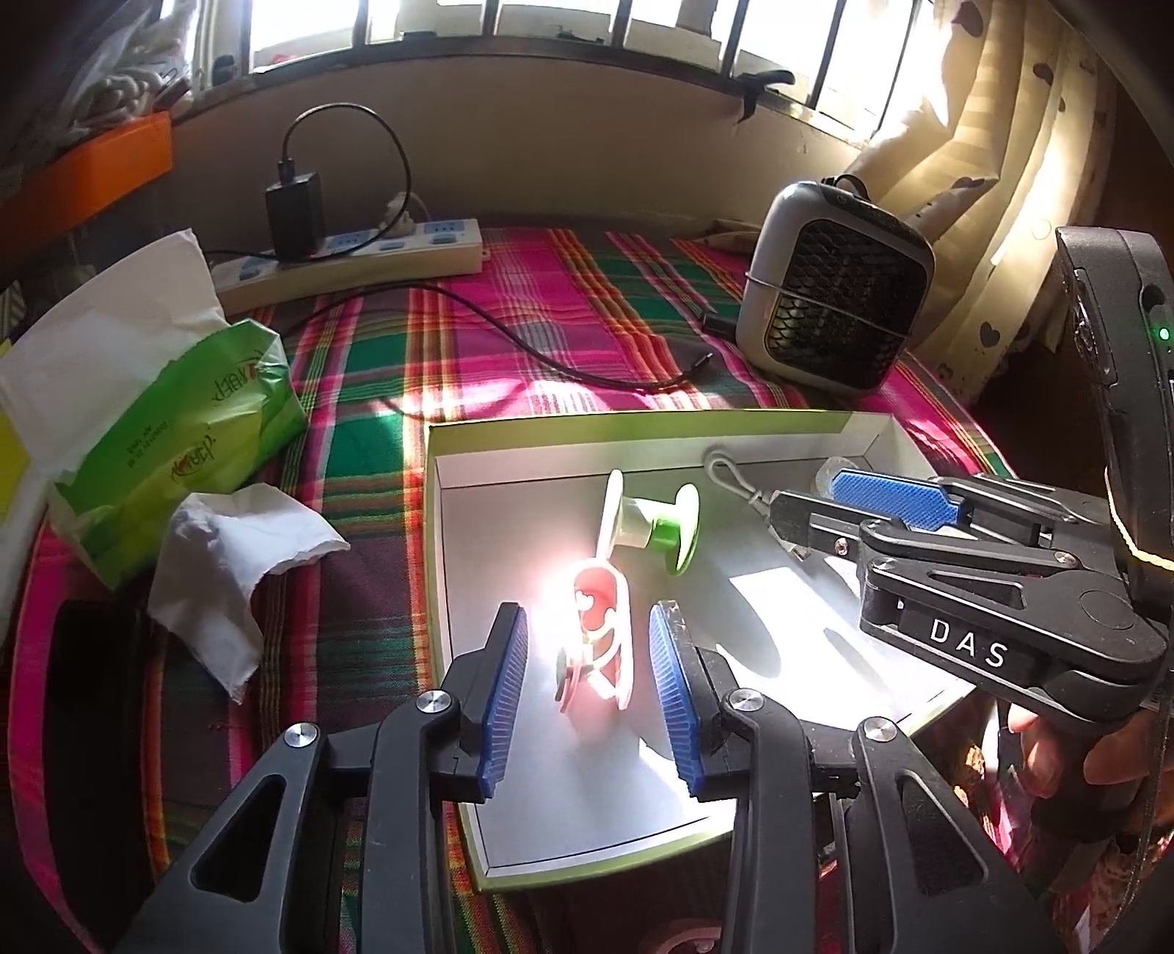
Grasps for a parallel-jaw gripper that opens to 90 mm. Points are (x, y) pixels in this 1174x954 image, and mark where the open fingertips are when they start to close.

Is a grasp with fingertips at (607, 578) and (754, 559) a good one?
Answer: No

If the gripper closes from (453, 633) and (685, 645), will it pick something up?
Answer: No

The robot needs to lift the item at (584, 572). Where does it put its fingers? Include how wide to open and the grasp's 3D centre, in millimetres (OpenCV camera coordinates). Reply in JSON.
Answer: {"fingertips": [[522, 641], [658, 641]], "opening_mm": 46, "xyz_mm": [2, 47, 144]}

